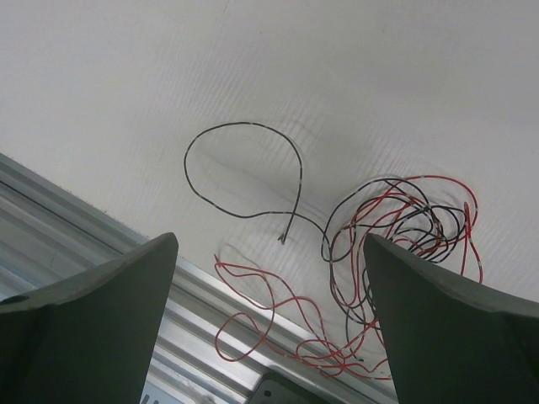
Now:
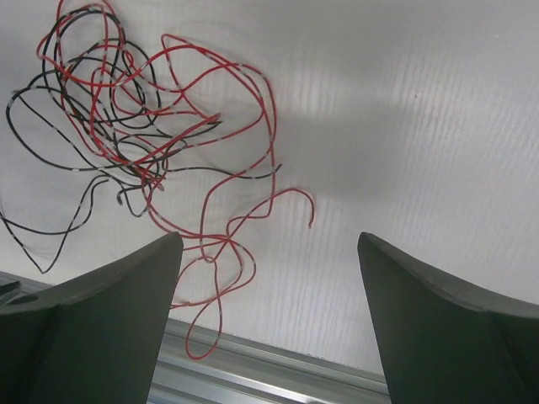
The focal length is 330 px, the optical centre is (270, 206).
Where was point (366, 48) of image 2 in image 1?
[423, 86]
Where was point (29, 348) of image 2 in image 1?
on the gripper
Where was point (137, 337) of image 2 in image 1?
on the gripper
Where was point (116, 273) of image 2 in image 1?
on the gripper
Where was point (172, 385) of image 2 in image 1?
hidden
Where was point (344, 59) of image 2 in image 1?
[405, 87]
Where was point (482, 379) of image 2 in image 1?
on the gripper
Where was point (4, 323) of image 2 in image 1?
on the gripper
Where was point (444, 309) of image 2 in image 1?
on the gripper
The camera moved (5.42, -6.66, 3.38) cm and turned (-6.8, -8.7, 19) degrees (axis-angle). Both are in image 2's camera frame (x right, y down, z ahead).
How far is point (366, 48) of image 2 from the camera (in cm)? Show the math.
Same point in image 1: (423, 86)
Lens distortion: small
With the camera's turn undone = (423, 86) rotated by (6.8, 8.7, -19) degrees = (437, -32)
Disparity in y = -32 − 48 = -80 px
Pixels from centre = -32 − 206 = -238 px
Depth = (focal length × move down − pixels from centre × move ahead) ÷ disparity = (330 × (-6.66) − (-238) × 3.38) ÷ (-80) = (-2197.8 − (-804.44)) ÷ (-80) = -1393.36 ÷ (-80) = 17.4 cm
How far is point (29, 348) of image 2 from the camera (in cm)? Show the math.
Same point in image 1: it moves with the camera, so can't triangulate
Depth ≈ 5.8 cm
